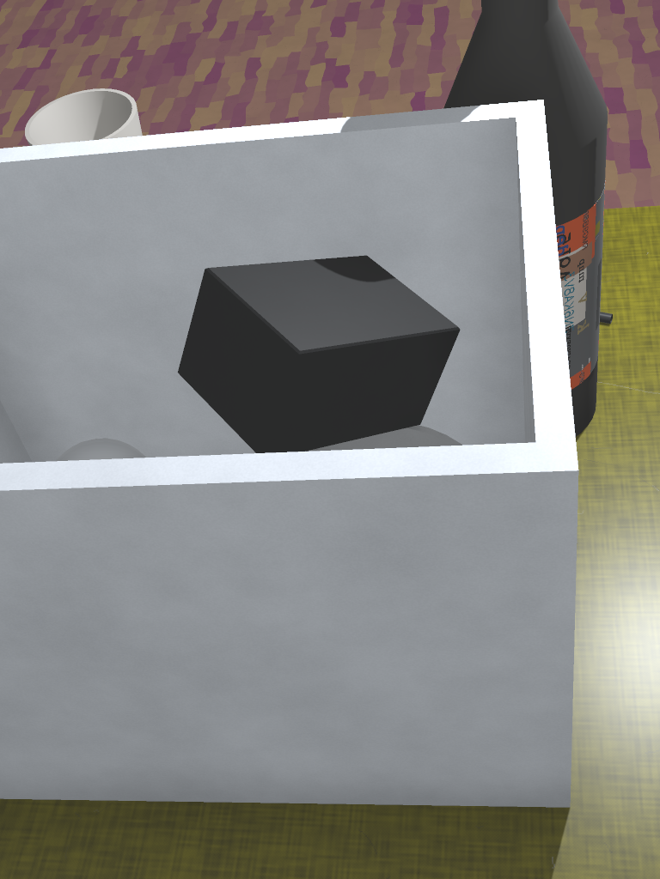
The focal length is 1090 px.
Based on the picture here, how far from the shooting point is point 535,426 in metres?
0.322

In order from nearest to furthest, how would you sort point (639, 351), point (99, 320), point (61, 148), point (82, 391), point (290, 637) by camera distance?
point (290, 637) < point (61, 148) < point (99, 320) < point (82, 391) < point (639, 351)

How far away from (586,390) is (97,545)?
32.5 centimetres

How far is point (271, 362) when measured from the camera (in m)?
0.391

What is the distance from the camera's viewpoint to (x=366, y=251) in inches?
19.38

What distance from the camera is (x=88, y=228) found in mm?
496

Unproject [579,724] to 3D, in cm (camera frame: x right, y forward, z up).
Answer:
(11.3, 49.1, -12.9)

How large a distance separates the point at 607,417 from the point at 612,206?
5.327ft

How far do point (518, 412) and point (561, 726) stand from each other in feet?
0.624

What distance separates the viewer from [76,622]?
38.9cm

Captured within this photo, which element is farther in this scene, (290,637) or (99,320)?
(99,320)

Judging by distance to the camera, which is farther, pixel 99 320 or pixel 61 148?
pixel 99 320

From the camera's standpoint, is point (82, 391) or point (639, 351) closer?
point (82, 391)

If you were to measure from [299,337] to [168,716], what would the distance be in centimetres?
16.4

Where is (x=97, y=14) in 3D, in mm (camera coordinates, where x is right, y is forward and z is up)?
(-657, 3077, 1203)

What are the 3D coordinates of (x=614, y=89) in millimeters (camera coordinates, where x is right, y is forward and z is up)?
(629, 2411, 775)

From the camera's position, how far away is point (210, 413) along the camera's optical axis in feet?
1.901

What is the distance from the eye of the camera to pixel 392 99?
2524 mm

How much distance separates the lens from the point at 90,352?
1.816ft

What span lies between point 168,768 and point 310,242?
0.240m

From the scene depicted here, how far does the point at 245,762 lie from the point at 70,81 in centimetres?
267.0

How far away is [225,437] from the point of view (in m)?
0.593

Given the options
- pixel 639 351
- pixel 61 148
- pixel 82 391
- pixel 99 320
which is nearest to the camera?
pixel 61 148
